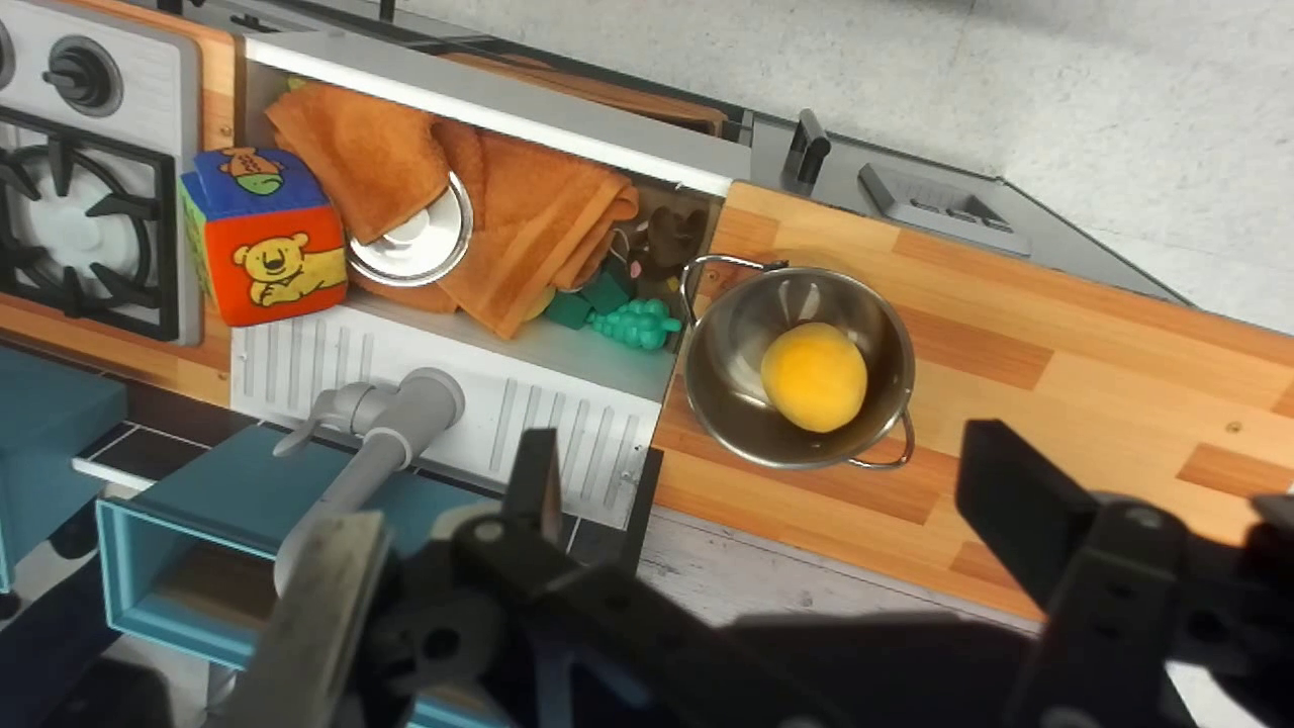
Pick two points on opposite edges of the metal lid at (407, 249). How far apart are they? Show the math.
Actual size ~ 9.4 cm
Edges: (367, 277), (471, 207)
Size in the image = sqrt((471 - 367)**2 + (277 - 207)**2) = 125 px
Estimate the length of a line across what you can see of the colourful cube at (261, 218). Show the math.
Actual size ~ 11.4 cm
Edges: (247, 147), (281, 318)
Size in the image = sqrt((281 - 247)**2 + (318 - 147)**2) = 174 px
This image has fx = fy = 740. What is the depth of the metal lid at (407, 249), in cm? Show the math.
Distance from the camera = focal length * actual size / size in the image = 740 * 9.4 / 125 = 55.6 cm
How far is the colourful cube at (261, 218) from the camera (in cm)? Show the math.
Distance from the camera = focal length * actual size / size in the image = 740 * 11.4 / 174 = 48.5 cm
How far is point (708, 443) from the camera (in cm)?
56.3
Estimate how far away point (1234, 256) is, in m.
1.002
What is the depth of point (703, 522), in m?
0.603
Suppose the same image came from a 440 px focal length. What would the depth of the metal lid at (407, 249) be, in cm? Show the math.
Distance from the camera = focal length * actual size / size in the image = 440 * 9.4 / 125 = 33.1 cm
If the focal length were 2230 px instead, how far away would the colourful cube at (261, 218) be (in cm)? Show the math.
Distance from the camera = focal length * actual size / size in the image = 2230 * 11.4 / 174 = 146.1 cm
